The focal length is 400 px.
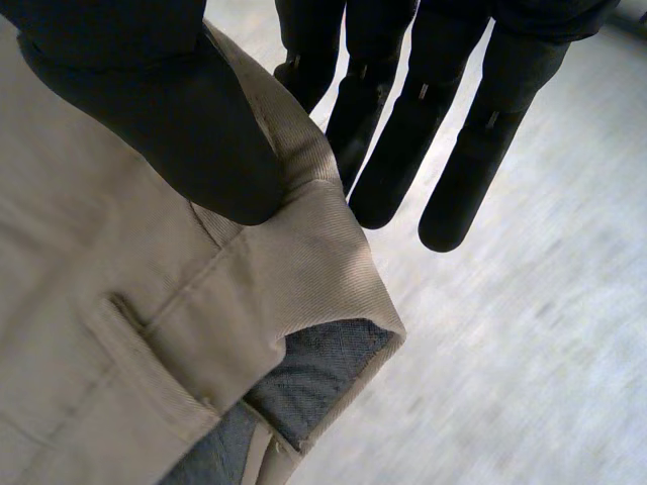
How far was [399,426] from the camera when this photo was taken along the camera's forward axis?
49.2cm

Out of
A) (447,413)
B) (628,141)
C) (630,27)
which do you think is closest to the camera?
(447,413)

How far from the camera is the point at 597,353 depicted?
22.88 inches

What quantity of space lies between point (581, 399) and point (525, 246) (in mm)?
243

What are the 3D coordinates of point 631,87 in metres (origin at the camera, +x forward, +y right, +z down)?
(0.939, 0.741, -0.362)

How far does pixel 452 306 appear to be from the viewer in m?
0.59

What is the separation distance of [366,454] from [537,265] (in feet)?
1.34

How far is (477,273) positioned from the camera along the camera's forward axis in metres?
0.62

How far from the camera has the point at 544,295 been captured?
24.38 inches

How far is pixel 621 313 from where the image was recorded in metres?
0.62

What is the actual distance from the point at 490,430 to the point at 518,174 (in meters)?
0.47

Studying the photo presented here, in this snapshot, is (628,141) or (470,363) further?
(628,141)

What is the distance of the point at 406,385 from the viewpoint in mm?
519

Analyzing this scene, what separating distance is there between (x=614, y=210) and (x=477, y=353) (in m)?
0.43

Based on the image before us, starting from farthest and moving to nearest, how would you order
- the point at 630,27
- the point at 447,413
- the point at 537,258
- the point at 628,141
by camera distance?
the point at 630,27, the point at 628,141, the point at 537,258, the point at 447,413

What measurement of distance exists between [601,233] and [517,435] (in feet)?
1.34

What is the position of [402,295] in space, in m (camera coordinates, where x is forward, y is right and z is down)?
(0.585, 0.122, 0.083)

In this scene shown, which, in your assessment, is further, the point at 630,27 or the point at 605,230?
the point at 630,27

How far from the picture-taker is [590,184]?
0.76 m

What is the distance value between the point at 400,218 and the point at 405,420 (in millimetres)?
306

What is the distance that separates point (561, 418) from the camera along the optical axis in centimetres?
52.5

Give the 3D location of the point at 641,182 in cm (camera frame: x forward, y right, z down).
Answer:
(77.7, 63.3, -11.2)
